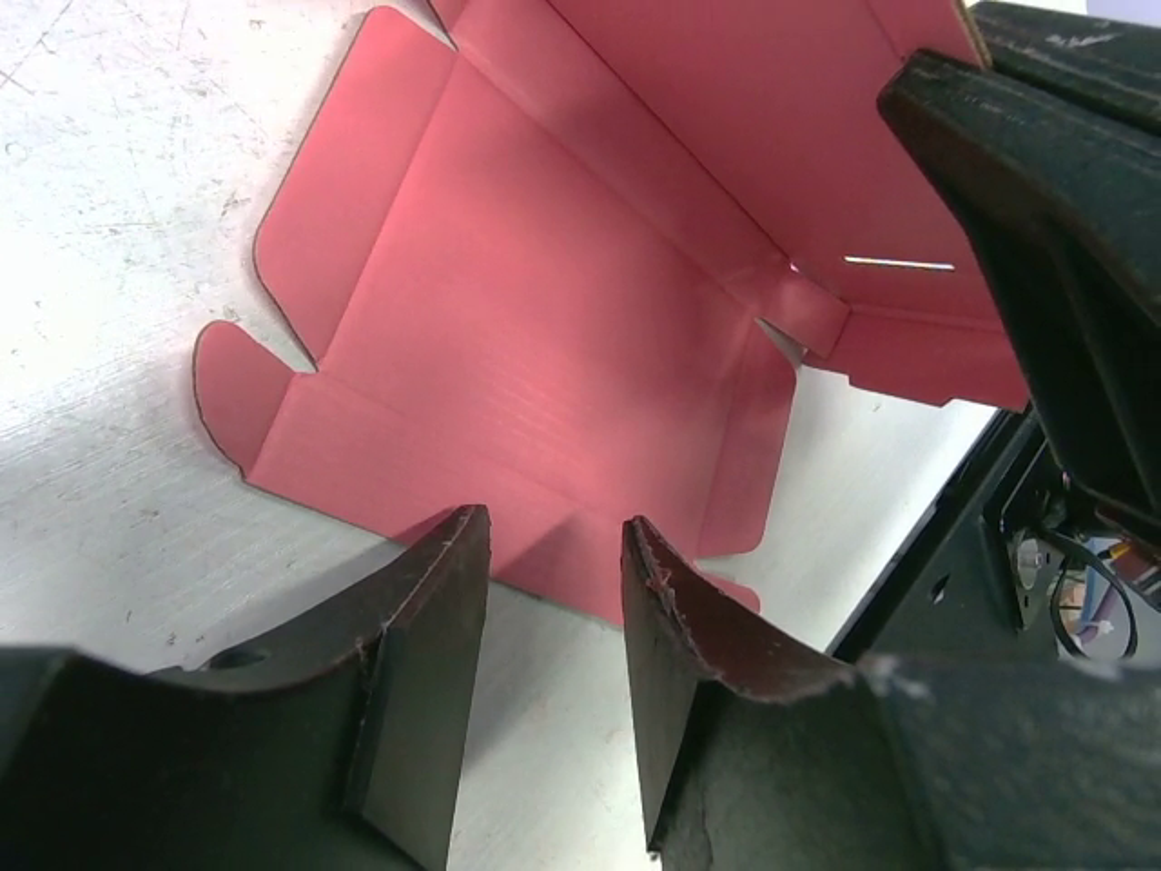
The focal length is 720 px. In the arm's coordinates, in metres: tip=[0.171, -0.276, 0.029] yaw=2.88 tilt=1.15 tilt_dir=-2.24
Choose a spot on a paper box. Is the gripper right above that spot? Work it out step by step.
Paper box: pixel (545, 311)
Where the gripper would land: (506, 524)
Error right in the image ≈ 0.008 m
Error up in the image ≈ 0.051 m
Image right, in the arm's axes = (cos(yaw), sin(yaw)) = (cos(2.88), sin(2.88)) = (-0.966, 0.259)
Image up, in the arm's axes = (-sin(yaw), cos(yaw)) = (-0.259, -0.966)
Move = error right · image right + error up · image up = 0.008 · (-0.966, 0.259) + 0.051 · (-0.259, -0.966) = (-0.021, -0.047) m
Goal = tip + move = (0.171, -0.276) + (-0.021, -0.047) = (0.150, -0.323) m
Length of the move = √((-0.021)² + (-0.047)²) = 0.051 m
Lined up (within 0.02 m)? 0.051 ≥ 0.02, so no
